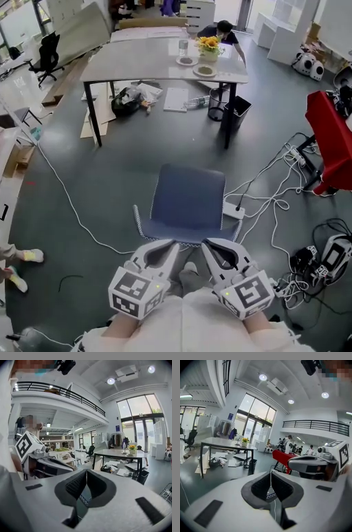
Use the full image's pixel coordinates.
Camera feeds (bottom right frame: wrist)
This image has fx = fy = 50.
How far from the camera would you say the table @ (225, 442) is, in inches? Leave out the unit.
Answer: 39.4
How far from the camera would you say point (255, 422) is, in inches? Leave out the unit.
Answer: 171.7
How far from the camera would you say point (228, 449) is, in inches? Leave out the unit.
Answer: 95.2
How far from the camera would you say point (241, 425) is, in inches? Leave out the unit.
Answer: 153.7
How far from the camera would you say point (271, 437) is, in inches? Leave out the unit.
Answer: 211.4
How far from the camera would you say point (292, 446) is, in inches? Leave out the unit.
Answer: 66.8
